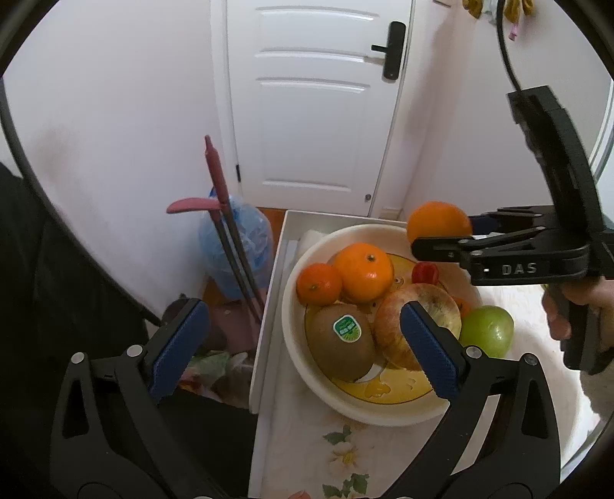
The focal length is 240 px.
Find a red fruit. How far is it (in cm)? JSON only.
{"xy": [425, 272], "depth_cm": 21.2}
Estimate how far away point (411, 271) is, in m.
0.239
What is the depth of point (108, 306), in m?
0.256
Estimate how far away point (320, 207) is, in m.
1.366
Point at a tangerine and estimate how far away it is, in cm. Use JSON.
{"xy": [365, 269], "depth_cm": 19.0}
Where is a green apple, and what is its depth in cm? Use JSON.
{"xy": [487, 326], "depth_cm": 12.7}
